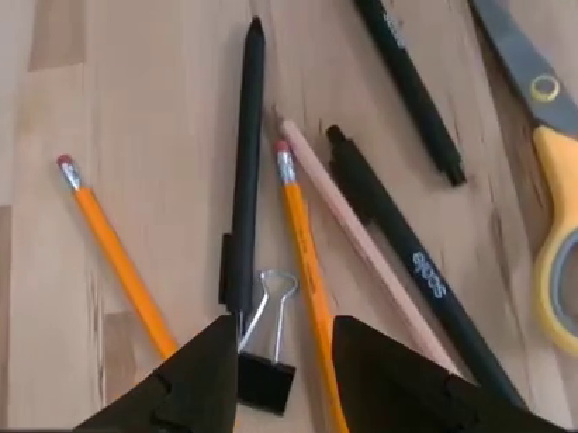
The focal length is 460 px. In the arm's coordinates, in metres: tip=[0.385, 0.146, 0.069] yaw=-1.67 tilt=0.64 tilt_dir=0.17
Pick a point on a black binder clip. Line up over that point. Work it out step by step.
Black binder clip: pixel (266, 369)
Going straight down, the gripper lands at: (312, 349)
Error right in the image ~ -0.016 m
Error up in the image ~ -0.008 m
Image right, in the arm's axes = (cos(yaw), sin(yaw)) = (cos(-1.67), sin(-1.67)) = (-0.099, -0.995)
Image up, in the arm's axes = (-sin(yaw), cos(yaw)) = (0.995, -0.099)
Move = error right * image right + error up * image up = -0.016 * (-0.099, -0.995) + (-0.008) * (0.995, -0.099) = (-0.006, 0.017) m
Goal = tip + move = (0.385, 0.146) + (-0.006, 0.017) = (0.379, 0.163) m
Distance to move = sqrt((-0.006)**2 + 0.017**2) = 0.018 m
Lined up before moving (within 0.02 m)? 0.018 < 0.02, so yes
